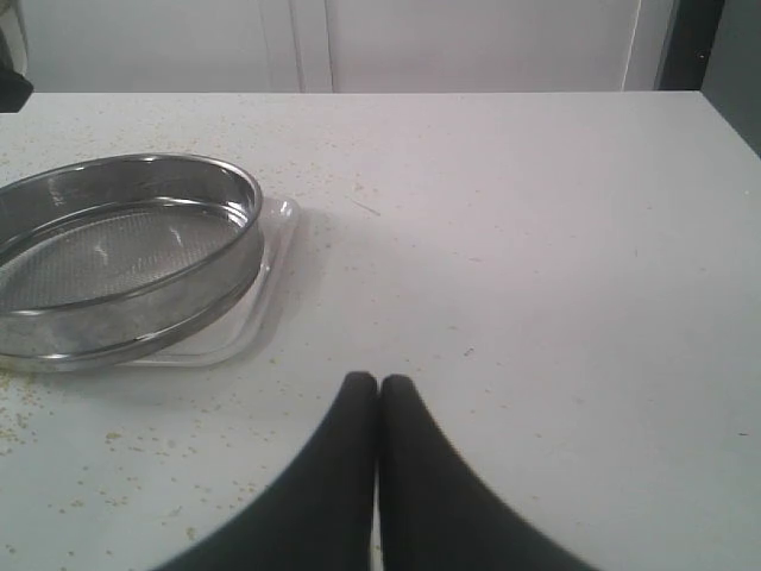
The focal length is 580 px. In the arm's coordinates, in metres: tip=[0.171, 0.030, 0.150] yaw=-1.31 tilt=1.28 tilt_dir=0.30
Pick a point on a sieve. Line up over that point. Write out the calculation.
Sieve: at (120, 255)
Going straight down, the gripper lands: below the picture
Offset right in the picture ≈ -0.209 m
Offset up in the picture ≈ 0.284 m
Picture right, in the arm's axes = (cos(yaw), sin(yaw)) = (cos(-1.31), sin(-1.31)) = (0.258, -0.966)
Picture up, in the arm's axes = (-sin(yaw), cos(yaw)) = (0.966, 0.258)
Move = offset right · picture right + offset up · picture up = -0.209 · (0.258, -0.966) + 0.284 · (0.966, 0.258) = (0.220, 0.275) m
Goal = tip + move = (0.171, 0.030) + (0.220, 0.275) = (0.391, 0.305) m
Distance to move = √(0.220² + 0.275²) = 0.352 m
Already lined up (within 0.02 m)? 0.352 ≥ 0.02, so no
